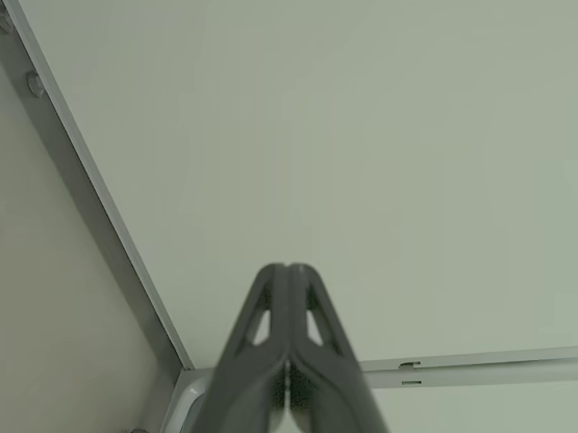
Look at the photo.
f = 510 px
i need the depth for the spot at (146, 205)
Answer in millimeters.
751 millimeters

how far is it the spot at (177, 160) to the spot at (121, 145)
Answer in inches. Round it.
3 inches

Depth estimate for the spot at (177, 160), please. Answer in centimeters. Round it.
70 centimeters

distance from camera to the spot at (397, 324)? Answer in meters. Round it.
0.82 meters

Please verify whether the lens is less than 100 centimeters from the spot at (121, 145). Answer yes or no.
Yes

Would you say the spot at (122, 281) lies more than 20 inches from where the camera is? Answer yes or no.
Yes

